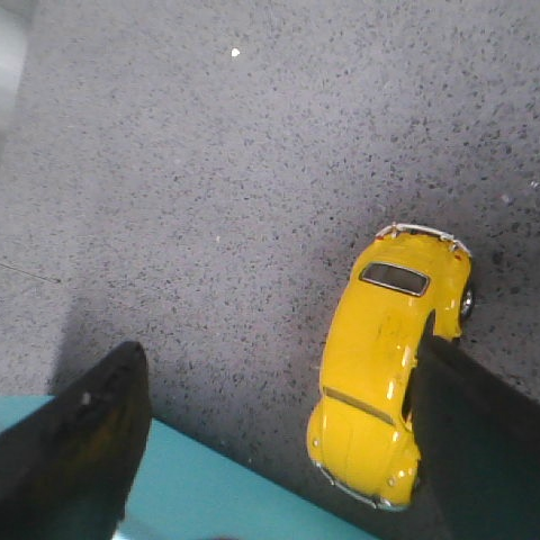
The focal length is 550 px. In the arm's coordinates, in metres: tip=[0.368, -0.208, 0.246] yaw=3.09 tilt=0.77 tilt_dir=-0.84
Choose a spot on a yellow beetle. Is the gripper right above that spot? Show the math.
Yellow beetle: pixel (407, 289)
Where the gripper would land: (445, 379)
Error right in the image: about -0.004 m
Error up in the image: about 0.033 m
Image right, in the arm's axes = (cos(yaw), sin(yaw)) = (cos(3.09), sin(3.09)) = (-0.999, 0.052)
Image up, in the arm's axes = (-sin(yaw), cos(yaw)) = (-0.052, -0.999)
Move = error right * image right + error up * image up = -0.004 * (-0.999, 0.052) + 0.033 * (-0.052, -0.999) = (0.002, -0.033) m
New position = tip + move = (0.368, -0.208) + (0.002, -0.033) = (0.370, -0.241) m
Length of the move = sqrt(0.002^2 + (-0.033)^2) = 0.033 m
Lined up (within 0.02 m)? 0.033 >= 0.02, so no
